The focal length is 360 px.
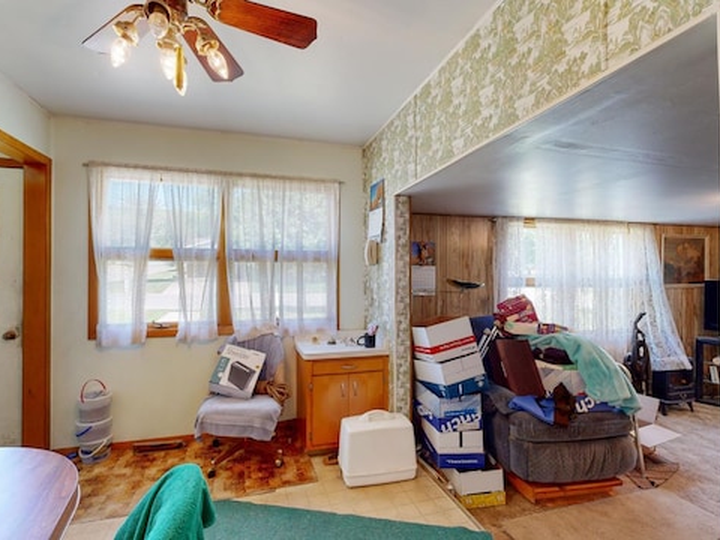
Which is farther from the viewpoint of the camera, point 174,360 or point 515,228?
point 515,228

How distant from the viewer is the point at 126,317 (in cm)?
288

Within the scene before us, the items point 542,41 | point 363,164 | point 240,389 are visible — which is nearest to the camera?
point 542,41

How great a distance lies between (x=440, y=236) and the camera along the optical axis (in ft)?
11.5

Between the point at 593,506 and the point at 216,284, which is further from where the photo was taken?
the point at 216,284

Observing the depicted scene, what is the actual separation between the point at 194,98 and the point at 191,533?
2526mm

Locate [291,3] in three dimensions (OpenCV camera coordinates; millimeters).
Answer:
(-291, -1145, 1562)

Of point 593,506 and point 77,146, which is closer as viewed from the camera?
point 593,506

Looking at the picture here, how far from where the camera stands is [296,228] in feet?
10.4

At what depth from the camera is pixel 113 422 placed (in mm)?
2847

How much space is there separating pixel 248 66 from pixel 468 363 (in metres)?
2.31

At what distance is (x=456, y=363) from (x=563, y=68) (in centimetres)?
183

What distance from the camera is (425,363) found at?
2.61 m

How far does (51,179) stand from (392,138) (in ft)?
8.48

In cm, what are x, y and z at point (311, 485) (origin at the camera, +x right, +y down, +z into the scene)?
(-32, 141, 238)

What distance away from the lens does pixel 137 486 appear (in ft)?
7.83

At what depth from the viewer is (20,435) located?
2.70 metres

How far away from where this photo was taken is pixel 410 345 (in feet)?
8.97

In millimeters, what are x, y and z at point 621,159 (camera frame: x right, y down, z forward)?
(1435, -604, 1966)

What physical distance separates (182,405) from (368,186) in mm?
2431

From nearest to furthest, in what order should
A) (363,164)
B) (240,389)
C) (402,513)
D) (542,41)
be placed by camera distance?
(542,41), (402,513), (240,389), (363,164)

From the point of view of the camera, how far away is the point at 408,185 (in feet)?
8.00

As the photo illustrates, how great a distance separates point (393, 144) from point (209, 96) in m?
1.30
